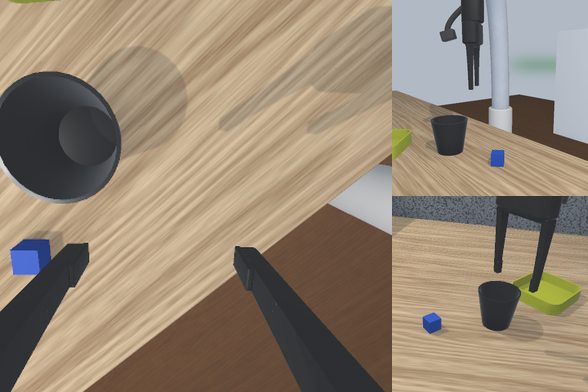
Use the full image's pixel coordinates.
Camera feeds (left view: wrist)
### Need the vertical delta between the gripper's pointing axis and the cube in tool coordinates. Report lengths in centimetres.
down by 6.1

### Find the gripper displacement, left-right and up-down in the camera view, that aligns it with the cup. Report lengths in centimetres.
left by 9.6 / up by 4.7

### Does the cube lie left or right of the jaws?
left

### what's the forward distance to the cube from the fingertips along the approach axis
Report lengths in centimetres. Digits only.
11.6

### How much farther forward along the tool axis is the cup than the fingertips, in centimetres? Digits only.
13.2

